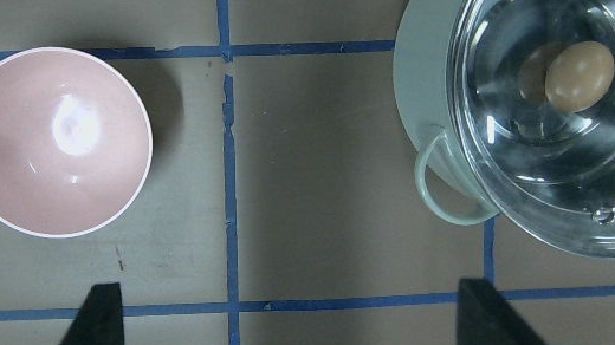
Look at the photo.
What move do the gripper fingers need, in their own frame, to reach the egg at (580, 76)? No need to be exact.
Right: 0.24m, then up: 0.05m, then forward: 0.26m
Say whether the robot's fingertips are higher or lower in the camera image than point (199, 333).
Higher
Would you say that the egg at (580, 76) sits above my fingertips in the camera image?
Yes
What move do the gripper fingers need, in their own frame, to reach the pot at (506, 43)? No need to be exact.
Right: 0.21m, then up: 0.07m, then forward: 0.30m
